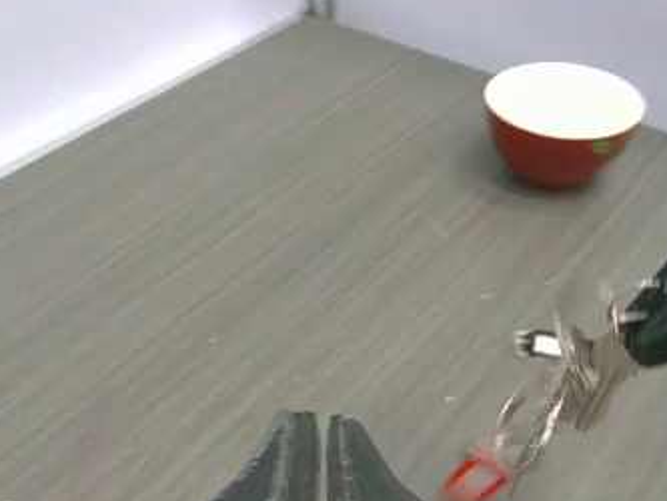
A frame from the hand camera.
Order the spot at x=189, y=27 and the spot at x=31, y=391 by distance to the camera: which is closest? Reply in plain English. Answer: The nearer one is the spot at x=31, y=391.
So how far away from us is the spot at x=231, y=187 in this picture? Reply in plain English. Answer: 0.628 meters.
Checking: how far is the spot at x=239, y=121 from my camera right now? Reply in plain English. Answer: About 0.706 meters from the camera.
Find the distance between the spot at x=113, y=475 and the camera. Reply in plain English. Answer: I'd say 0.415 meters.
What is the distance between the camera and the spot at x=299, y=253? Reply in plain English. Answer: 0.561 meters from the camera.
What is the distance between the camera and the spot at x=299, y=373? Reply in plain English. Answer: The camera is 0.472 meters from the spot at x=299, y=373.
